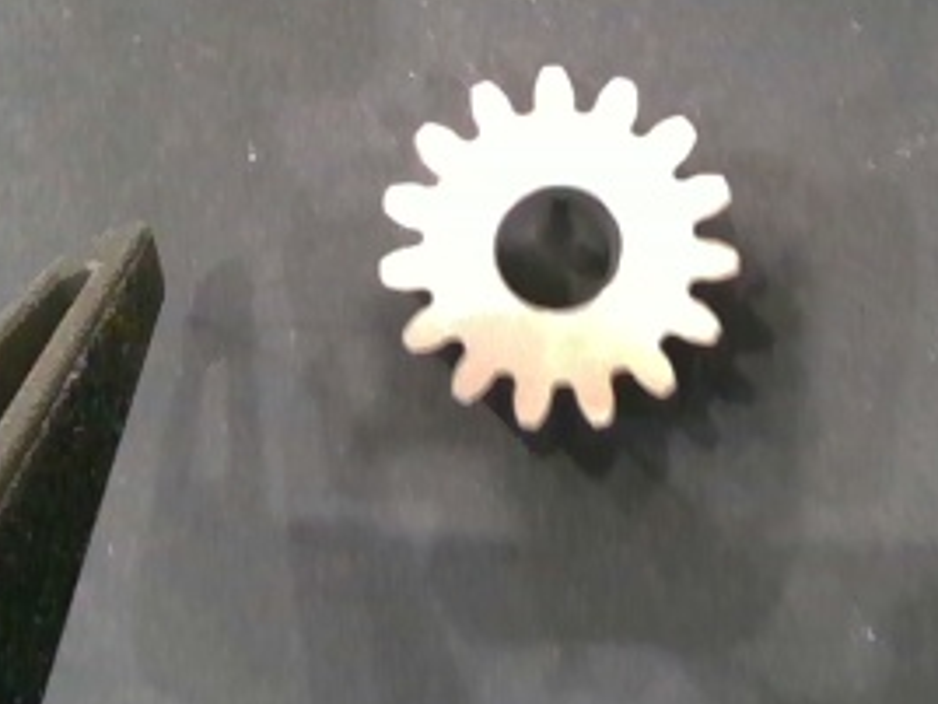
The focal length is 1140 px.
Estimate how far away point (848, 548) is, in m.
0.161
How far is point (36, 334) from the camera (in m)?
0.105
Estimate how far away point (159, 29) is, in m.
0.158
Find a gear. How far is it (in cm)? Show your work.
Pixel: (558, 155)
Edge pixels: (385, 256), (710, 240)
Span in the image = sqrt((710 - 385)**2 + (256 - 240)**2) = 325 px
Real span ~ 3.9 cm
Distance = focal length * real span / span in the image = 1140 * 3.9 / 325 = 13.7 cm
